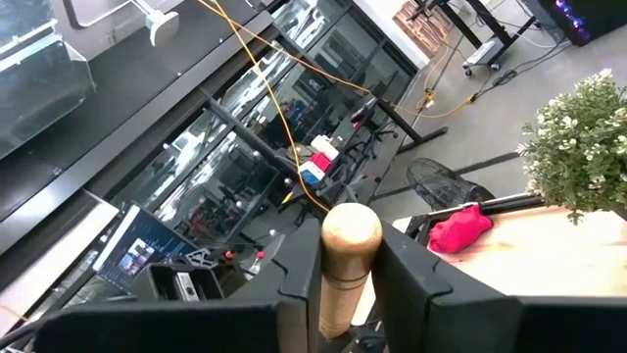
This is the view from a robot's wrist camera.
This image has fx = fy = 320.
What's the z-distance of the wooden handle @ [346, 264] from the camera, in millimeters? 91 mm
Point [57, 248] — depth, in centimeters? 290.5 cm
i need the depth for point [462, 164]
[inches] 97.6 in
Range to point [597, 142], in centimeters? 34.5 cm
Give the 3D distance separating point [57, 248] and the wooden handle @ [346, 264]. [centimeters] 377.7 cm
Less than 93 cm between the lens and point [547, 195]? yes
